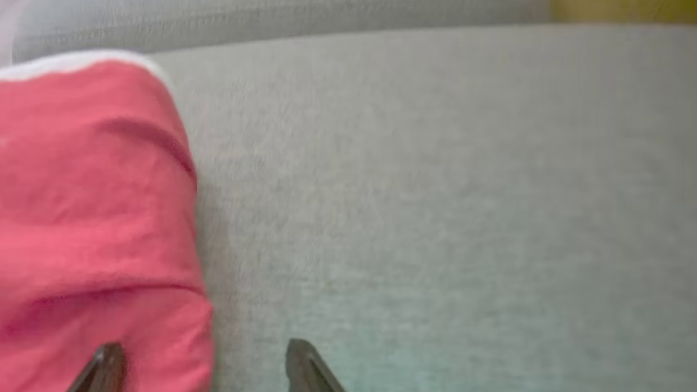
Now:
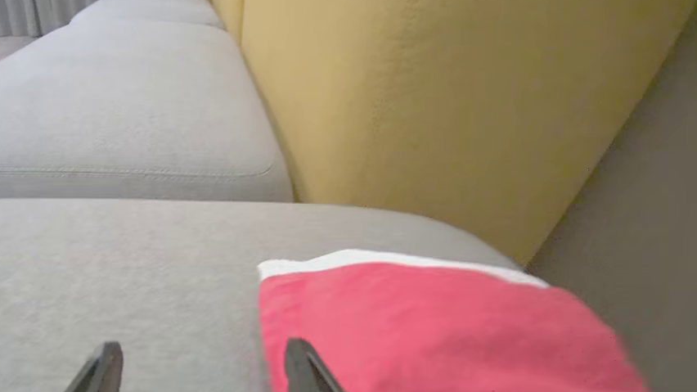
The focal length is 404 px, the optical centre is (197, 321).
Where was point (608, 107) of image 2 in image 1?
out of view
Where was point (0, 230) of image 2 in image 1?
[220, 82]
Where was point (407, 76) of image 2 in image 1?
out of view
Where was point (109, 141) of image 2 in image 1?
out of view
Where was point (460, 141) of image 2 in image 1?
out of view
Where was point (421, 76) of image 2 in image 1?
out of view
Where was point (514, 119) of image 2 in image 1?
out of view
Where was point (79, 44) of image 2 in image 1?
out of view
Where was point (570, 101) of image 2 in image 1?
out of view
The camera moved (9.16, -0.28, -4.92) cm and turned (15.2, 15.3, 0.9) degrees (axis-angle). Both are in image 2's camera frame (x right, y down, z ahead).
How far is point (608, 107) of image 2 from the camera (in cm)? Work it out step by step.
Same point in image 1: out of view, so can't triangulate
Estimated depth ~ 39.1 cm
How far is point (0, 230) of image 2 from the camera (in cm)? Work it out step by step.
Same point in image 1: (220, 82)
Lens distortion: small
With the camera's turn undone = (220, 82) rotated by (-15.2, -15.3, -0.9) degrees = (111, 207)
Parallax in x = 111 - 0 = 111 px
Pixels from centre = 111 - 197 = -86 px
Depth = (focal length * move right - pixels from centre * move ahead) / parallax = (404 * 9.16 - (-86) * (-4.92)) / 111 = (3700.64 - 423.12) / 111 = 3277.52 / 111 = 29.5 cm
